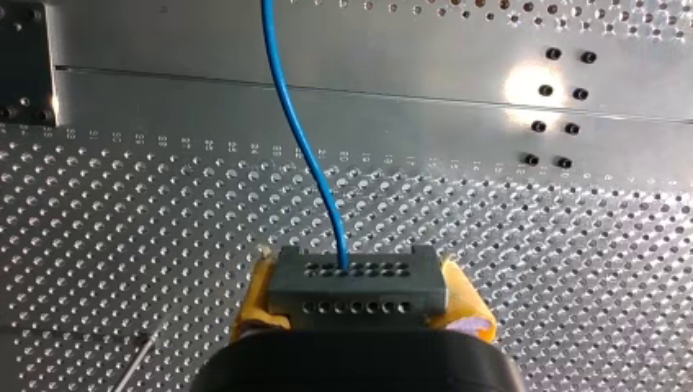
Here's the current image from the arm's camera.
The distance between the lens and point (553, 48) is 41.0 centimetres.
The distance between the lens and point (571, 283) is 48.0 centimetres.
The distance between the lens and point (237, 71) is 41.5 centimetres.
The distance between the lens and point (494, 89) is 42.1 centimetres.
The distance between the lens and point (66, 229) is 45.8 centimetres.
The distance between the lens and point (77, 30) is 40.4 centimetres.
